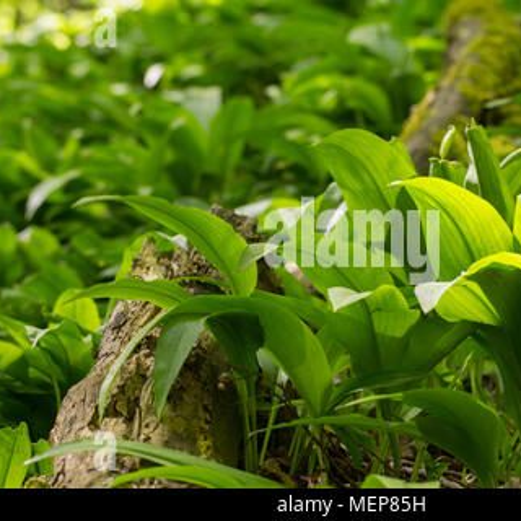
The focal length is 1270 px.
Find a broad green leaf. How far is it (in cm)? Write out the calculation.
Pixel: (160, 459)
Edges: (30, 459), (277, 485)
Apparent span = sqrt((277 - 30)^2 + (485 - 459)^2) = 248 px
Real span: about 18.7 cm
Distance from the camera = focal length * real span / apparent span = 1270 * 18.7 / 248 = 95.8 cm
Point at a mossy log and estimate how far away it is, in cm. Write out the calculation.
Pixel: (134, 386)
Edges: (101, 484), (241, 217)
Apparent span = sqrt((241 - 101)^2 + (484 - 217)^2) = 301 px
Real span: about 25.8 cm
Distance from the camera = focal length * real span / apparent span = 1270 * 25.8 / 301 = 108.9 cm
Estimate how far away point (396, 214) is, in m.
1.15
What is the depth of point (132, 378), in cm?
108.4
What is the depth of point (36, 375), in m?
1.30
